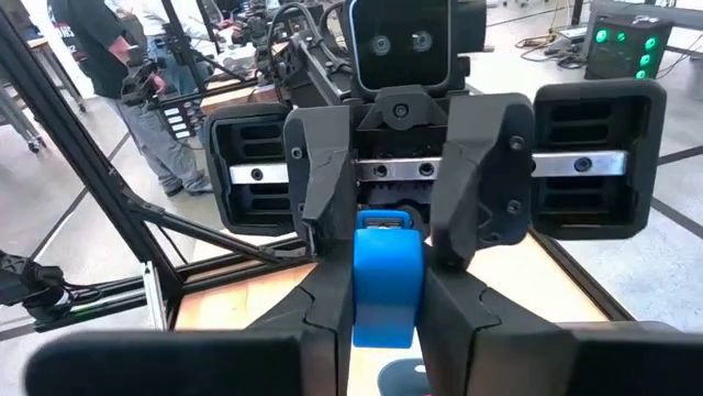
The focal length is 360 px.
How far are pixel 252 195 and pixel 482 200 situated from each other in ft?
0.381

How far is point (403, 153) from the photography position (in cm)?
16.8

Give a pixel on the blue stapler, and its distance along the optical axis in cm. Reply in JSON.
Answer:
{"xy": [387, 278], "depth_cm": 8.7}

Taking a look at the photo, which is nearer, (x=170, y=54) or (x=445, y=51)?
(x=445, y=51)

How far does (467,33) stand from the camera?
16.3 centimetres

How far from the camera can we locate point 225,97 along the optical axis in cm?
181.7

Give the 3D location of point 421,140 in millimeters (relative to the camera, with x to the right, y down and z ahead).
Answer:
(33, -26, 164)

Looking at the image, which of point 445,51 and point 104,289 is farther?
point 104,289

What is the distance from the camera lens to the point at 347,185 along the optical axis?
125 mm

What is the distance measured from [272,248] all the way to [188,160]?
1.800 m

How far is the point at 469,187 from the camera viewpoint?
0.327 ft

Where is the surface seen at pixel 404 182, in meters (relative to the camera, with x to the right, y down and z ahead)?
(0.026, -0.007, 0.170)

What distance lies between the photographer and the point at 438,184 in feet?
0.318

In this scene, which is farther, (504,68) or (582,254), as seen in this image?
(504,68)

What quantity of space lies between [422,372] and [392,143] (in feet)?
1.317

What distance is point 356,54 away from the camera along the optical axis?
176 mm

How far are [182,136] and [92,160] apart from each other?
1.530m

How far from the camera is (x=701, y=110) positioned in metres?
2.547
